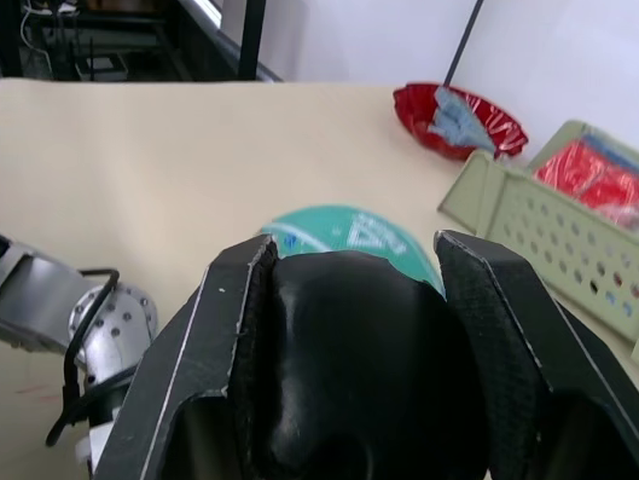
> If I'm looking through this camera, how far away is the point at (413, 120)? [centimetres] Just the number.
76.4
> The point at (13, 192) is further than the point at (350, 314) by how much? [centimetres] Just the number.
44.1
> Using depth, how far is the point at (413, 120) from the point at (294, 279)? [centimetres] Just the number.
73.1
> Need the closer of the point at (288, 261) and the point at (498, 113) to the camera.
point at (288, 261)
> Could you estimate how far the point at (57, 289) is from the camera? [centimetres] Just the number.
32.3
> how far is it the point at (288, 261) to the point at (498, 113)
[centimetres] Just the number.
84.9
> Not the pixel distance, the real one: how far is the point at (57, 289) from the point at (13, 192)? [centimetres] Just the number.
26.6
> At what distance from the camera does the point at (294, 279) appear? [centimetres] Just the number.
8.0
